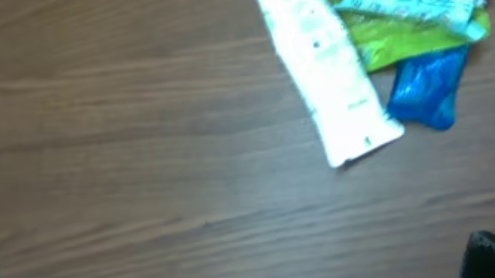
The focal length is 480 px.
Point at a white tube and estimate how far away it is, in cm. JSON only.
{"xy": [315, 51], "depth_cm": 42.0}
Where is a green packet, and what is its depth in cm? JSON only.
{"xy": [393, 39], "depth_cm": 41.5}
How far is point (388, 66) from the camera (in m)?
0.431
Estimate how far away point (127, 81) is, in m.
0.508
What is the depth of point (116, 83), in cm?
51.1
